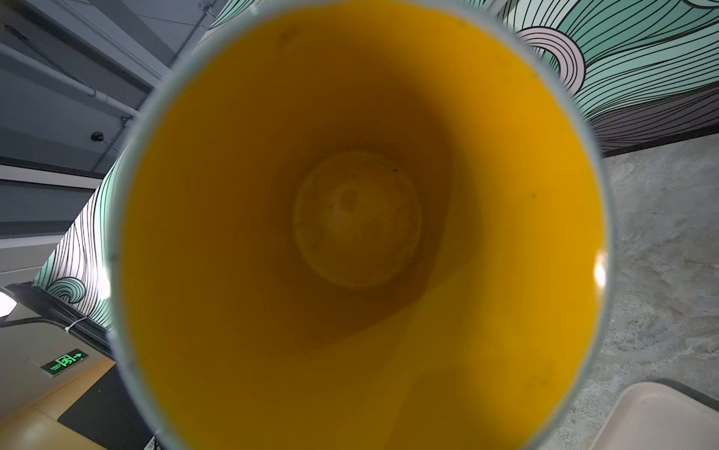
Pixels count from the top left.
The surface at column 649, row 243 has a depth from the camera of 379 millimeters.
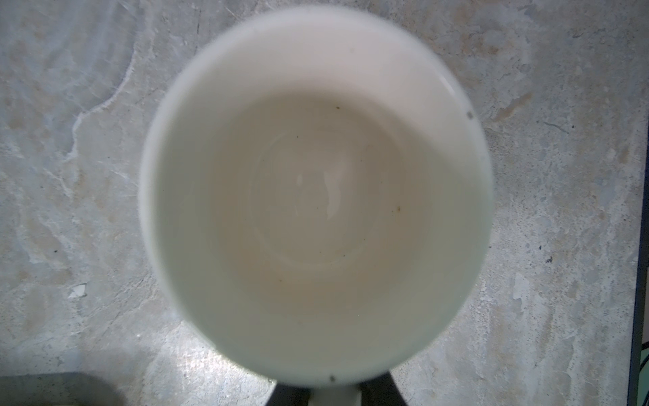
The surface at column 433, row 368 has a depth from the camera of 156 millimeters.
